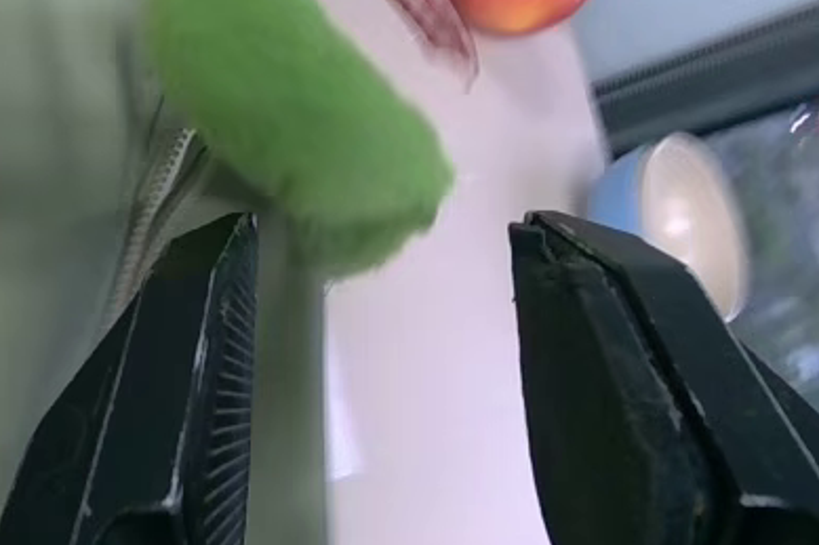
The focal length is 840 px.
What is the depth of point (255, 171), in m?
0.110
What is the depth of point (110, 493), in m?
0.061
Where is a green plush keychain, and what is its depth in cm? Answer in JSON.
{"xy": [283, 97], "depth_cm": 10.8}
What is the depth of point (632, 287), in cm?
7.3
